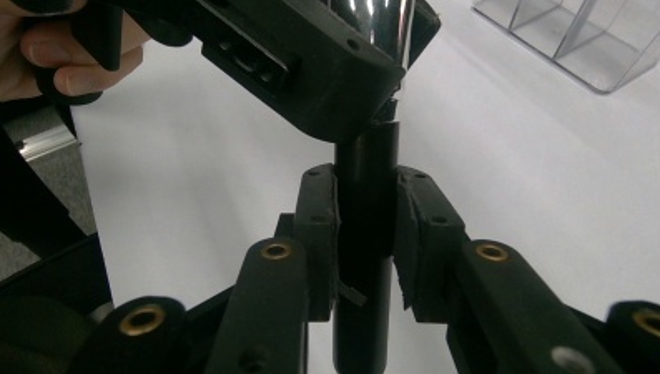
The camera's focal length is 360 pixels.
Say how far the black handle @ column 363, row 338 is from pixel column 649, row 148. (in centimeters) 22.4cm.
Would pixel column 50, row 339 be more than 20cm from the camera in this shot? Yes.
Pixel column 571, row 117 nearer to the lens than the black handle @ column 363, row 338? No.
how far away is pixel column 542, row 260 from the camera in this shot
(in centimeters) 18.2cm.
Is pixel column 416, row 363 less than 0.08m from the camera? No.
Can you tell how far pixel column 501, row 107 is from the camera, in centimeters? 23.6cm.
